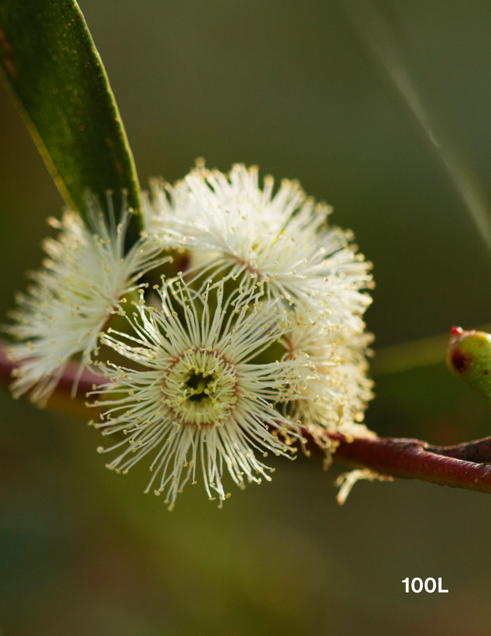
The white flower cluster located at x=208, y=329 has a width of 29 mm.
The estimated distance from the white flower cluster located at x=208, y=329 to the flower center disc located at x=200, y=389 is 5 mm.
The range from the camera to the flower center disc located at x=200, y=389 is 70 mm.
